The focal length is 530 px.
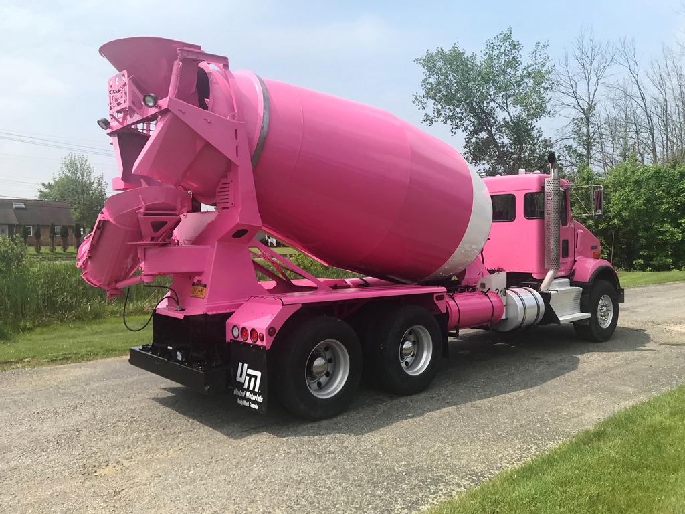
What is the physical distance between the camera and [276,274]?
680cm

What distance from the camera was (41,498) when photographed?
12.2ft

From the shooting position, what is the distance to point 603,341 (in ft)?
30.6

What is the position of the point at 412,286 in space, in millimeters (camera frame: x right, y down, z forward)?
(871, 363, 6641)

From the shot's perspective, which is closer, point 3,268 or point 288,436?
point 288,436

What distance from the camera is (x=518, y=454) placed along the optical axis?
441 centimetres

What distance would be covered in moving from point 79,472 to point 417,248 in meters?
4.29

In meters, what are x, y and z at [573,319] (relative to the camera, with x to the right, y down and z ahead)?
(3.81, 1.03, 8.78)

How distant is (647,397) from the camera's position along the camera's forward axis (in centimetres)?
595

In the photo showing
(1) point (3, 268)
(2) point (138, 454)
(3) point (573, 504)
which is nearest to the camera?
(3) point (573, 504)

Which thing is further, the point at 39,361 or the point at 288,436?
the point at 39,361

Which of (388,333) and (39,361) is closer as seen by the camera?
(388,333)

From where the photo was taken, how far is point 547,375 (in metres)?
7.01

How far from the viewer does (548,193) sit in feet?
29.1

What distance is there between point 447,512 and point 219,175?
3.61 m

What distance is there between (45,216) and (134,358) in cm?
6740

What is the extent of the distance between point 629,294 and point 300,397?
1504 centimetres

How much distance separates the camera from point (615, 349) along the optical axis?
8734 millimetres

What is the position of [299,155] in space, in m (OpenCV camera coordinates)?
(-0.44, -1.03, 5.43)

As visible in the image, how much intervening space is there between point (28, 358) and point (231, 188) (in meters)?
5.16

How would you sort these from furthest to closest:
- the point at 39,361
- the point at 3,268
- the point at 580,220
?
the point at 580,220, the point at 3,268, the point at 39,361

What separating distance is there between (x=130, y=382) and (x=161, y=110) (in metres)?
3.65

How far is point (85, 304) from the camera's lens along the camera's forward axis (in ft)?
37.2
